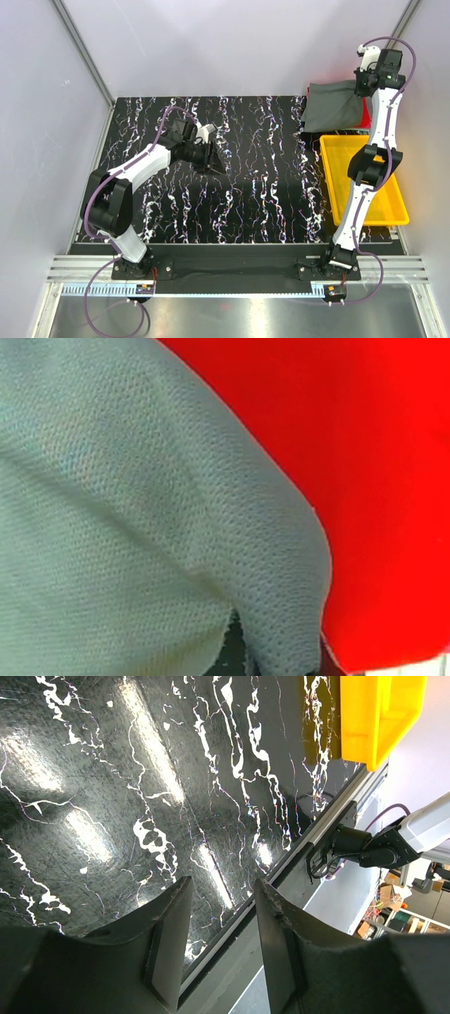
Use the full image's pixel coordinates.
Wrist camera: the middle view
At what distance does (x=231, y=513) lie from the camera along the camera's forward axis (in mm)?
127

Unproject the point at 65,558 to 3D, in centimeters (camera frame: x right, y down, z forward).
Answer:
(-3.8, 1.2, 16.5)

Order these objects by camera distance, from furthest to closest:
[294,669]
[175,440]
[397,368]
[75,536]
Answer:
1. [397,368]
2. [75,536]
3. [175,440]
4. [294,669]

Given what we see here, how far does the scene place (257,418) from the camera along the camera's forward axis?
284 millimetres

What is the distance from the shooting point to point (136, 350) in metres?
0.156

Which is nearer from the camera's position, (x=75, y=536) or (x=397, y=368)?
(x=75, y=536)

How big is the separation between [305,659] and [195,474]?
0.150 ft

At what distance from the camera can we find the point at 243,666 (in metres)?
0.107

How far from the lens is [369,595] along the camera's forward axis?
0.953ft

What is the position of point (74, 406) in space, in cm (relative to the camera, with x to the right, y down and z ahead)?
(-3.3, -2.2, 15.6)

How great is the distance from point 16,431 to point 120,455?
0.029m

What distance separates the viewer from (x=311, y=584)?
0.120 m

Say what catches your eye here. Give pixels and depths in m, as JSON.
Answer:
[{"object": "dark grey cloth t-shirt", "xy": [35, 511], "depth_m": 0.171}]

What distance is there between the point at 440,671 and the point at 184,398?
0.317 metres

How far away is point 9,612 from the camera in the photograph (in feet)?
0.583

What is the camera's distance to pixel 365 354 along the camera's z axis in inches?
11.21

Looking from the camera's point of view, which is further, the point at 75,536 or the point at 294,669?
the point at 75,536

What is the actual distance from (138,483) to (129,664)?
0.042m
